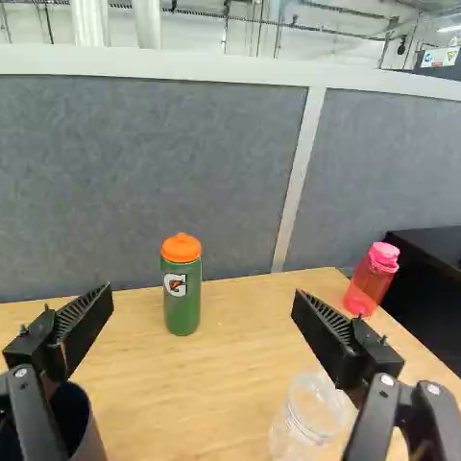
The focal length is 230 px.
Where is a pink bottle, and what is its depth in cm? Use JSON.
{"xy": [376, 271], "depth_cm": 46.6}
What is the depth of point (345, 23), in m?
3.525
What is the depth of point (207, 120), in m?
0.461
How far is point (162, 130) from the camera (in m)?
0.453
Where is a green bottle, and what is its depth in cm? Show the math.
Location: (181, 250)
Opposite edges: (162, 283), (201, 283)
Span in pixels = 201 - 162 = 39 px
True span ≈ 7.0 cm
Distance = focal length × true span / span in pixels = 230 × 7.0 / 39 = 41.3 cm
